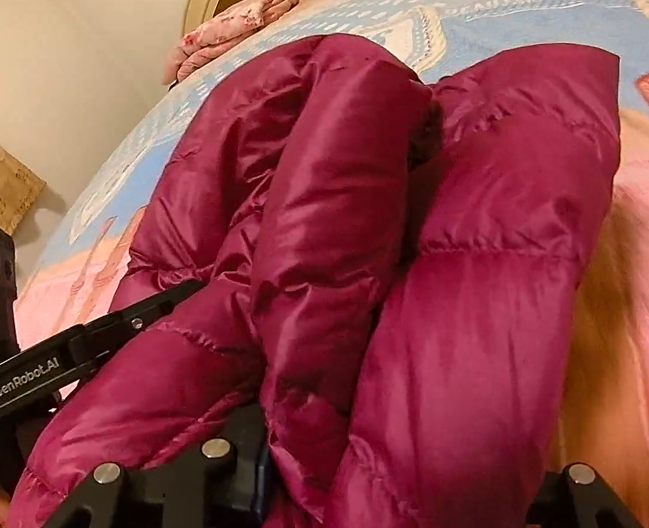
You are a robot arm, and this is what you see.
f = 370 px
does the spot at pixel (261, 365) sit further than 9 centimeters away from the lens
yes
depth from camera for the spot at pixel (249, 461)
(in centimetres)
about 7.4 centimeters
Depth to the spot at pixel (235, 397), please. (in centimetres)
about 10.0 centimeters
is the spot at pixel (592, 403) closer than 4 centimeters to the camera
no
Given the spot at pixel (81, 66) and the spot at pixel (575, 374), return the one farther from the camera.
the spot at pixel (81, 66)
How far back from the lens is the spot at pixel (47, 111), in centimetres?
about 147.6 centimeters
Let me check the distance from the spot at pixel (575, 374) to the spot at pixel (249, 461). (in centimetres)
about 11.0 centimeters
